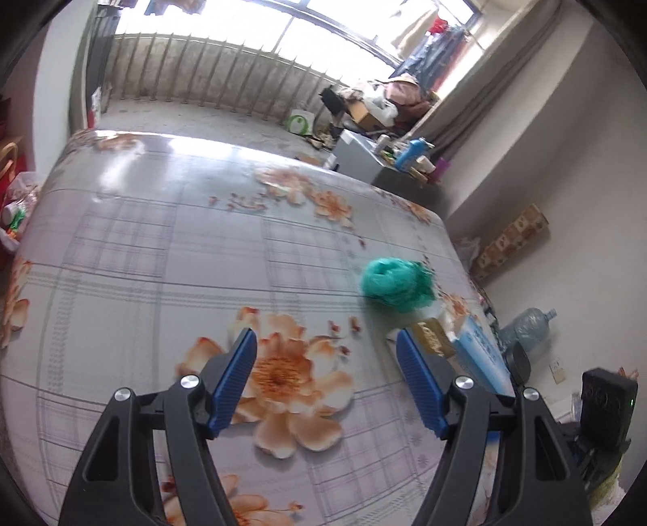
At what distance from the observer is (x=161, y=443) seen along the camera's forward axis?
0.103 metres

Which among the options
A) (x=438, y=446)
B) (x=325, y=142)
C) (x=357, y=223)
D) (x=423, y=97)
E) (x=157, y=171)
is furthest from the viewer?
(x=325, y=142)

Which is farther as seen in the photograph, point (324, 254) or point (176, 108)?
point (176, 108)

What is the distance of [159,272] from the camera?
175mm

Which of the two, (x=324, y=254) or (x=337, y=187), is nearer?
(x=324, y=254)

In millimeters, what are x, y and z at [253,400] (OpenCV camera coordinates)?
(-50, 92, 154)

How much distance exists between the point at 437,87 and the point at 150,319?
7.089 feet

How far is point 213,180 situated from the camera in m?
0.272

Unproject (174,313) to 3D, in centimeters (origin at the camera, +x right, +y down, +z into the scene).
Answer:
(-11.4, 3.3, 16.3)

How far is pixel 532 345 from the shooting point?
3.613 ft

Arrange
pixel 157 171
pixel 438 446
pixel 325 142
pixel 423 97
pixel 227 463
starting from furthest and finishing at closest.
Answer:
1. pixel 325 142
2. pixel 423 97
3. pixel 157 171
4. pixel 438 446
5. pixel 227 463

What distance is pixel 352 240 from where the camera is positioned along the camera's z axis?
1.087 ft

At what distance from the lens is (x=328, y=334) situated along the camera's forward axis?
22.0 cm

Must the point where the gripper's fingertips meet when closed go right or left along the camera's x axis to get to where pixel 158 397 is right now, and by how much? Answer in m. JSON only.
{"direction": "left", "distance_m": 0.058}

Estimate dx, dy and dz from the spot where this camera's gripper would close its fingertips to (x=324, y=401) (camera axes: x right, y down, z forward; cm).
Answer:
(0.1, 6.8, 4.6)

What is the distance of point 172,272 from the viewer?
0.181 meters

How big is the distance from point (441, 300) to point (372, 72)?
232.2 centimetres

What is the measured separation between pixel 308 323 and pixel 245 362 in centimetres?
12.3

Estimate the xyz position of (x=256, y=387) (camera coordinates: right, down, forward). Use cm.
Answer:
(-4.9, 8.5, 16.2)

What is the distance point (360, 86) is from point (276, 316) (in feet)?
5.784

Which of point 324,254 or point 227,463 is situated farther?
point 324,254

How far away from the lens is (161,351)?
0.465 feet

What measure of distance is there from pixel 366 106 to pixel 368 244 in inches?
56.68

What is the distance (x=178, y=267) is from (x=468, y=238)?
5.663ft

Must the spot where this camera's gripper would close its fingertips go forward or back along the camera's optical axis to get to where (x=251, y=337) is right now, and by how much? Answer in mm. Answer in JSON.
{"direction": "back", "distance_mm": 23}

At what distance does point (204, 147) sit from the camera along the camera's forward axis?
0.994ft

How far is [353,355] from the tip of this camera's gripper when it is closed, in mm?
100
